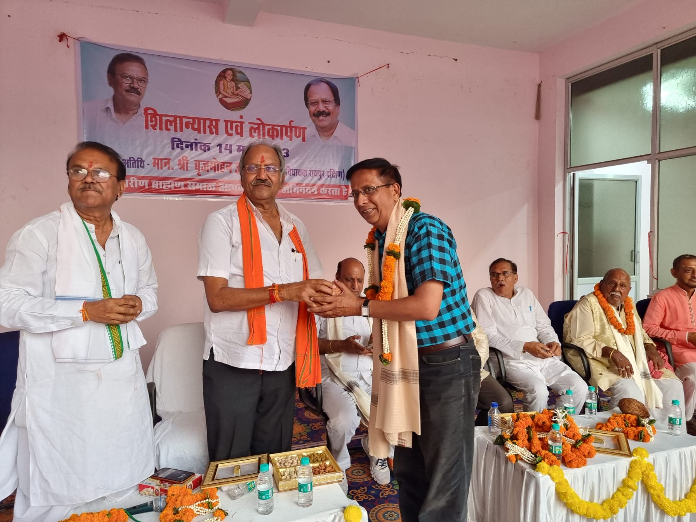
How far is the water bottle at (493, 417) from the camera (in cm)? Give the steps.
Edges: (493, 401), (495, 437)
Physical size ≈ 18.9 cm
Apparent size = √((495 - 493)² + (437 - 401)²) = 36 px
Focal length ≈ 470 px
Depth = focal length × physical size / apparent size = 470 × 18.9 / 36 = 246.8 cm
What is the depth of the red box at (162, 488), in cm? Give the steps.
Edges: (137, 488), (201, 483)
Physical size ≈ 24.2 cm
Apparent size = √((201 - 137)² + (488 - 483)²) = 64 px
Depth = focal length × physical size / apparent size = 470 × 24.2 / 64 = 177.7 cm
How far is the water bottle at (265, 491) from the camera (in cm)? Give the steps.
Edges: (263, 462), (265, 514)
Physical size ≈ 18.0 cm
Apparent size = √((265 - 263)² + (514 - 462)²) = 52 px
Depth = focal length × physical size / apparent size = 470 × 18.0 / 52 = 162.7 cm
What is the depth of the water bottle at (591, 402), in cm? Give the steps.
Edges: (592, 385), (590, 419)
Physical size ≈ 18.9 cm
Apparent size = √((592 - 590)² + (419 - 385)²) = 34 px
Depth = focal length × physical size / apparent size = 470 × 18.9 / 34 = 261.3 cm
